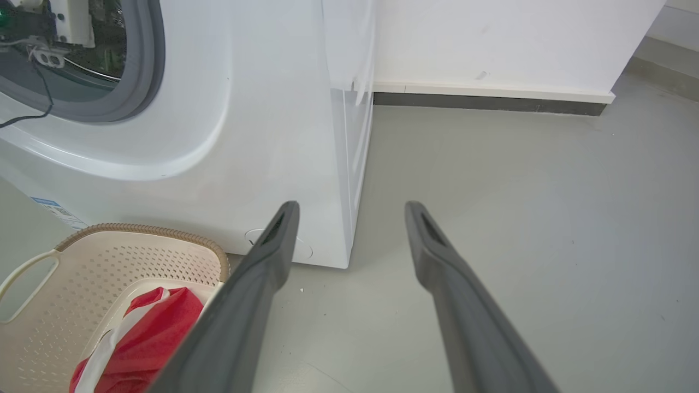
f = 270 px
The spot at pixel (434, 42) lies at roughly 0.723 m from the camera.
The spot at pixel (302, 318) has a depth from the camera of 0.460 m.
From the lens, the spot at pixel (444, 297) is about 0.075 m away.
The Euclidean distance from the spot at pixel (572, 311) to the white wall located at (491, 37) measures 0.651 m.
